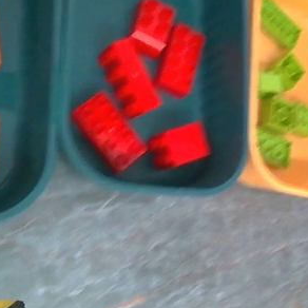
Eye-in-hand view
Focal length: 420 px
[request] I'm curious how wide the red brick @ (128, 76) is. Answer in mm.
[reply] Around 33 mm
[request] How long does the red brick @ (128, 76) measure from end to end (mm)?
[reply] Around 64 mm
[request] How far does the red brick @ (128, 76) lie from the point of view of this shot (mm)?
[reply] Around 351 mm
